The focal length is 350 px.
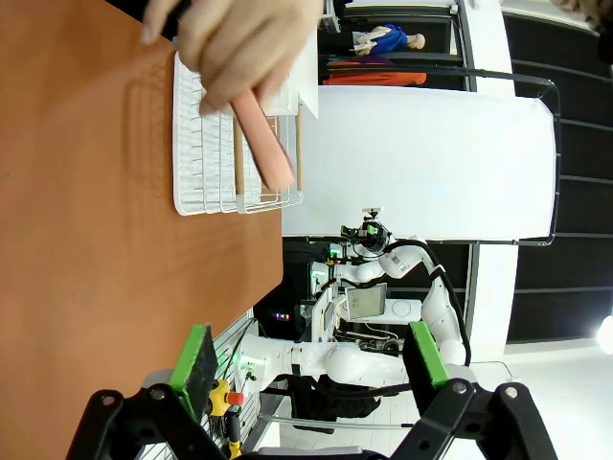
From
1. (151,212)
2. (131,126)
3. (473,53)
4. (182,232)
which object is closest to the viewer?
(131,126)

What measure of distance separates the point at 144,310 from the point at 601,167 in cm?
475.8

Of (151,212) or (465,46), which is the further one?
(465,46)

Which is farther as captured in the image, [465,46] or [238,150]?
[465,46]

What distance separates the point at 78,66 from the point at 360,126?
1.674m

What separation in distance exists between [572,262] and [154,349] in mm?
4474

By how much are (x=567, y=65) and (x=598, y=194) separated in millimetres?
1624

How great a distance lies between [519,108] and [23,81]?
7.191 ft

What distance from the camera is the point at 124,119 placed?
0.429 meters

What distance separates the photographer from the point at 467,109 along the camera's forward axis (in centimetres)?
173.7

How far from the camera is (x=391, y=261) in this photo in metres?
1.127

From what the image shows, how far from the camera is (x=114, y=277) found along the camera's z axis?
1.392 ft

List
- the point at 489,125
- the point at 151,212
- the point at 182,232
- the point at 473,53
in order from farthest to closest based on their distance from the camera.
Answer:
1. the point at 473,53
2. the point at 489,125
3. the point at 182,232
4. the point at 151,212

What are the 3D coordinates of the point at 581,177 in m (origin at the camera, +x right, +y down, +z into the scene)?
(3.291, -0.686, 3.161)

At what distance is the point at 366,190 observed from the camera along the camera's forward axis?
6.160 ft

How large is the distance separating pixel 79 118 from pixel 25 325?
0.820ft

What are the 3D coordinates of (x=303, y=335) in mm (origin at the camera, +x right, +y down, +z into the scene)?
(-14, 650, 2187)

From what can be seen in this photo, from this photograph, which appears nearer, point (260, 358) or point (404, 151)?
point (260, 358)

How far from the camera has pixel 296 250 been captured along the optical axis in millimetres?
2156

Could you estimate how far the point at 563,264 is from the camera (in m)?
3.349

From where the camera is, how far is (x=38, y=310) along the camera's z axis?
0.294 metres

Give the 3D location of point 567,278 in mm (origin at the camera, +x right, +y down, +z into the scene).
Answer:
(3189, 522, 3356)

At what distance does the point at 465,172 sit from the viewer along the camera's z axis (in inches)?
70.50
